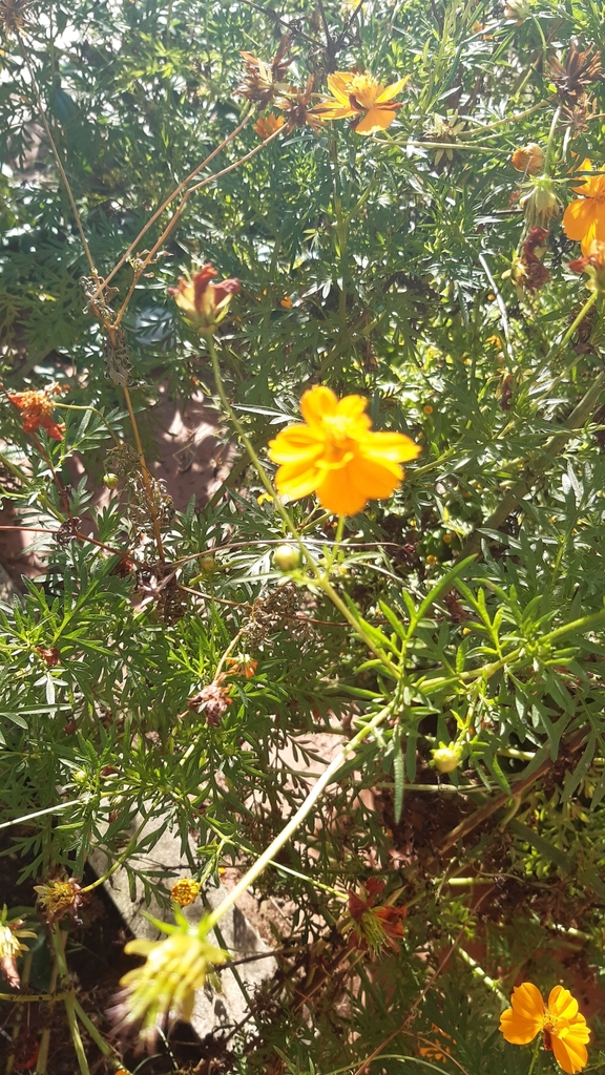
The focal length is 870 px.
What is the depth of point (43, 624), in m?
0.463
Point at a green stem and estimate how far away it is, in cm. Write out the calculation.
Pixel: (289, 520)
Edges: (205, 336), (395, 677)
Size in pixels = √((395 - 205)² + (677 - 336)²) = 390 px
Actual size ≈ 14.7 cm
Depth = focal length · actual size / size in pixels = 870 · 14.7 / 390 = 32.8 cm
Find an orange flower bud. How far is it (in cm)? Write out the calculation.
Pixel: (204, 298)
Edges: (179, 307), (240, 285)
Size in pixels = √((240 - 179)² + (307 - 285)²) = 65 px
Actual size ≈ 2.5 cm
Depth = focal length · actual size / size in pixels = 870 · 2.5 / 65 = 33.5 cm
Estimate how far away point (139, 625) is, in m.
0.498
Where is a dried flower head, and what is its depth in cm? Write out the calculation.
Pixel: (166, 977)
Edges: (126, 1029), (206, 919)
Size in pixels = √((206 - 126)² + (1029 - 919)²) = 136 px
Actual size ≈ 3.8 cm
Depth = focal length · actual size / size in pixels = 870 · 3.8 / 136 = 24.3 cm
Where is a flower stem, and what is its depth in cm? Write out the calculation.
Pixel: (296, 817)
Edges: (208, 927), (387, 705)
Size in pixels = √((387 - 208)² + (927 - 705)²) = 285 px
Actual size ≈ 10.0 cm
Depth = focal length · actual size / size in pixels = 870 · 10.0 / 285 = 30.5 cm
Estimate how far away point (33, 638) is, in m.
0.462
